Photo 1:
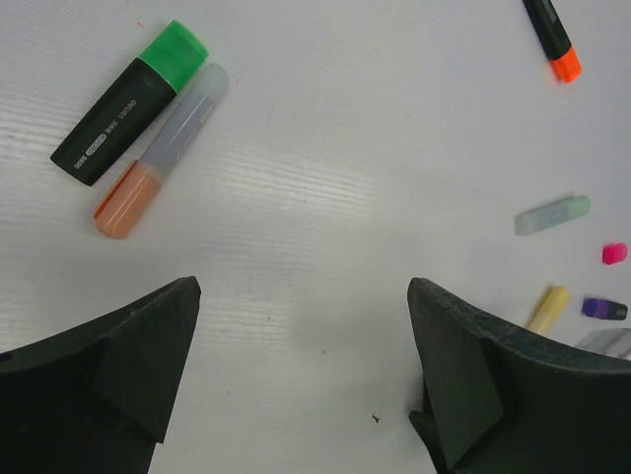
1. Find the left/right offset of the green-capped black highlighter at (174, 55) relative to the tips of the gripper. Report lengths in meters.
0.075 to the left
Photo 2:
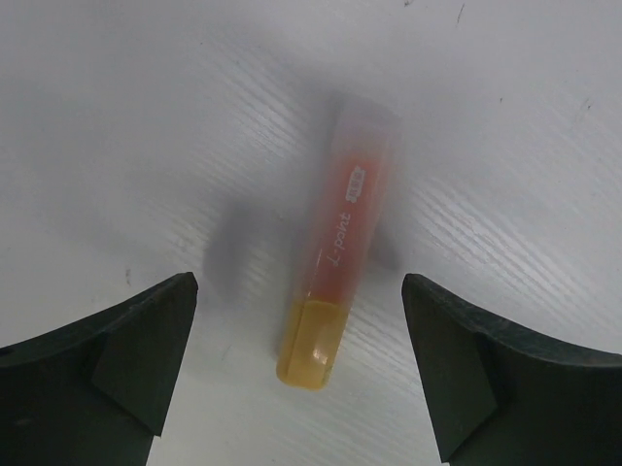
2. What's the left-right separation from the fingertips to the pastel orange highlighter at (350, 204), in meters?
0.020 to the right
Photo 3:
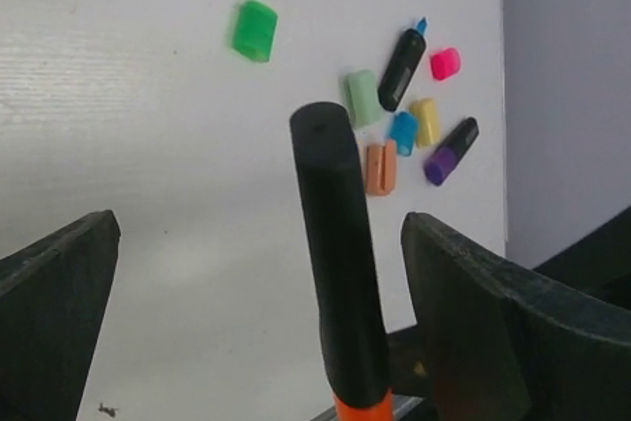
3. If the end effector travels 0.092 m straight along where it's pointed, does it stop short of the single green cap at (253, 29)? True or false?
true
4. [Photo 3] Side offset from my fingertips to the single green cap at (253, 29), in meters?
0.010 to the left
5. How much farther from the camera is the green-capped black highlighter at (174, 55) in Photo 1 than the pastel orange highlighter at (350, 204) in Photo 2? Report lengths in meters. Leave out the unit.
0.074
